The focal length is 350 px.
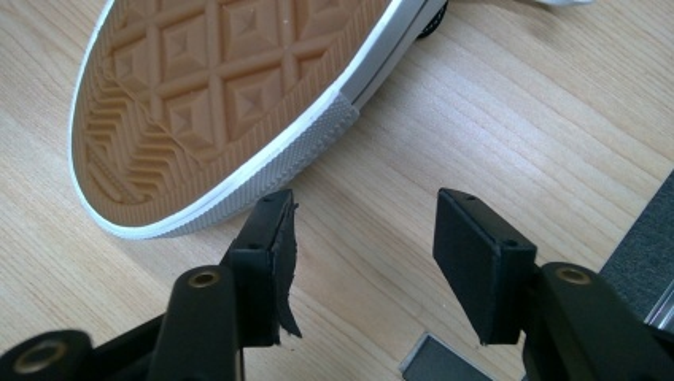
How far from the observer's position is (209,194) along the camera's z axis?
0.10 meters

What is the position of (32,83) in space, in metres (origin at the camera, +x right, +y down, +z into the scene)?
(-0.142, -0.050, 0.160)

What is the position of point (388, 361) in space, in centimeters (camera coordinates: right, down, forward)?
(2.2, 7.1, 14.4)

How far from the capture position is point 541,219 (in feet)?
0.49

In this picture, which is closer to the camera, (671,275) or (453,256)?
(453,256)

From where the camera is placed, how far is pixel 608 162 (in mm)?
150

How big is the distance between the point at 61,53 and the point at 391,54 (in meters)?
0.16

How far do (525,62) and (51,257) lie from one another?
0.753ft

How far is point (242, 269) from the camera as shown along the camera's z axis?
71 mm

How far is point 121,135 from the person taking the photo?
11.6cm

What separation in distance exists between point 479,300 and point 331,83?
65 mm

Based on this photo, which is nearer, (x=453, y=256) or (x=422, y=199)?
(x=453, y=256)

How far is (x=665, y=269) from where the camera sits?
29.16 inches

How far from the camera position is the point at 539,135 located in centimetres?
15.2

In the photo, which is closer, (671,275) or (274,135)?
(274,135)

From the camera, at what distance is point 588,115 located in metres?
0.15

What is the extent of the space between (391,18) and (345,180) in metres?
0.08
